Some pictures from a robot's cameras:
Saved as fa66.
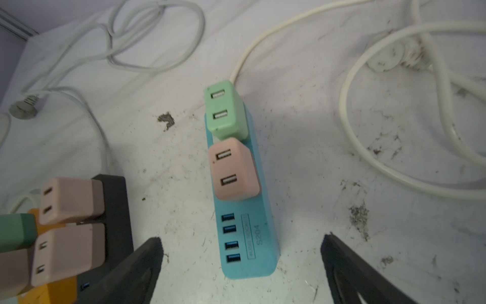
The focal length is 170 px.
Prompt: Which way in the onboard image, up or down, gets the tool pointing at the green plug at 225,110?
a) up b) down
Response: a) up

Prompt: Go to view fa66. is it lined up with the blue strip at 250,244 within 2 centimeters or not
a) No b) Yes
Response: a) No

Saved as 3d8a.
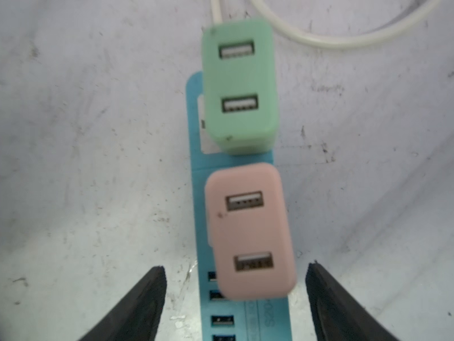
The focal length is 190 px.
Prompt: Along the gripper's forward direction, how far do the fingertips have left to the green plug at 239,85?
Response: 0.8 centimeters

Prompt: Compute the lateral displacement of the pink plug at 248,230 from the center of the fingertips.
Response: right by 0.6 centimeters

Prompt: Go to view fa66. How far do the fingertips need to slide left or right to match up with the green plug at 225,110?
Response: left by 1.0 centimeters

